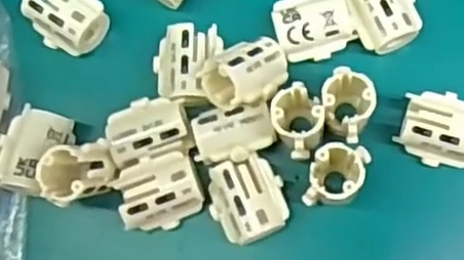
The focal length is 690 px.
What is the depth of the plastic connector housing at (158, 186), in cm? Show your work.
Edge pixels: (118, 209), (199, 181)
True size ~ 2.4 cm
Size in the image = sqrt((199 - 118)**2 + (209 - 181)**2) = 86 px
Distance from the camera = focal length * true size / size in the image = 690 * 2.4 / 86 = 19.3 cm
